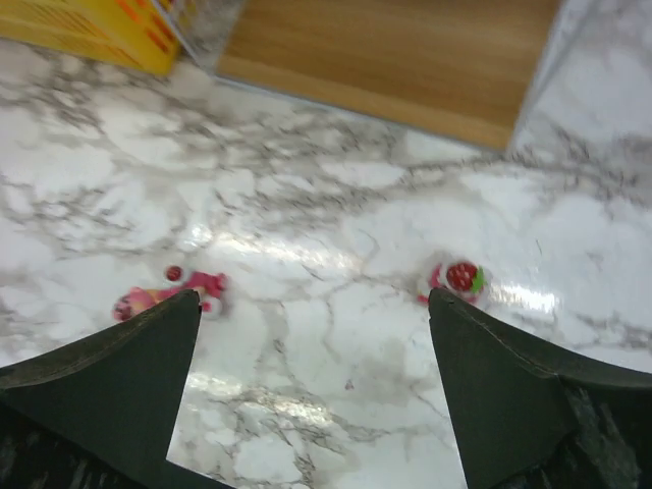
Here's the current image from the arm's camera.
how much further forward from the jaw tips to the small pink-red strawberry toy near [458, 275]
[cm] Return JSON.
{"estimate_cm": 7.5}
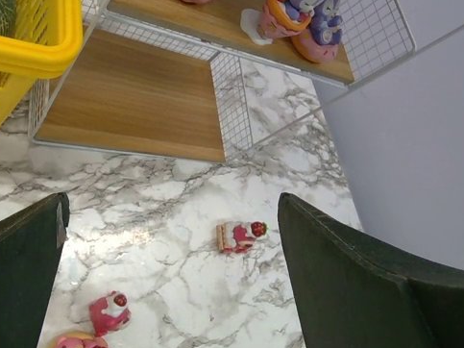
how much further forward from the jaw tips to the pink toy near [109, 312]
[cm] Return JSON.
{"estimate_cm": 4.2}
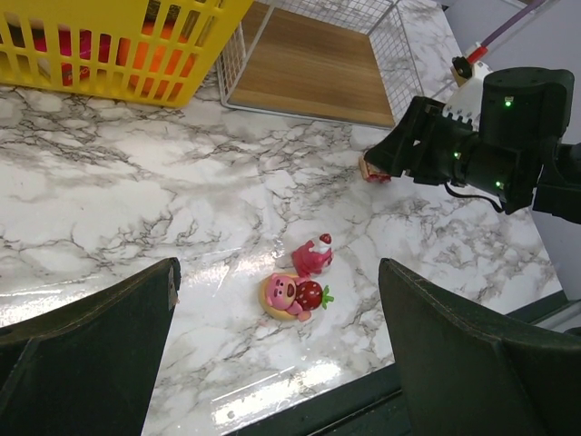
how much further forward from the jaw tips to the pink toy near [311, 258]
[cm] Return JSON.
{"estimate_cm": 14.2}
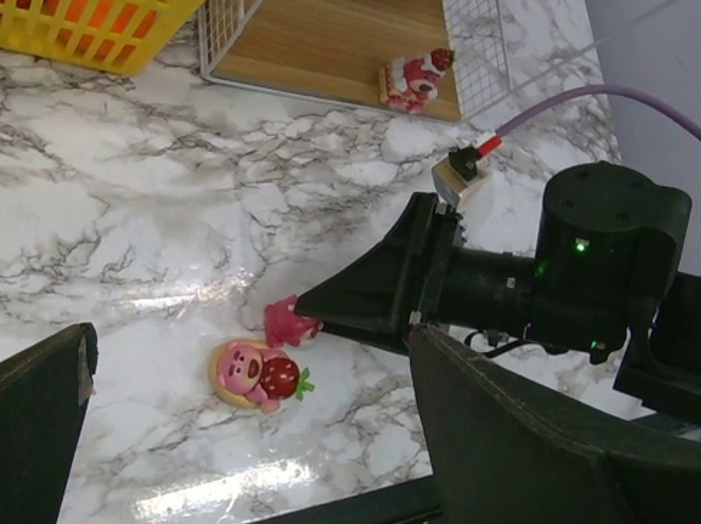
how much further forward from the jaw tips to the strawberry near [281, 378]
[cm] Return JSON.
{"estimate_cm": 11.9}
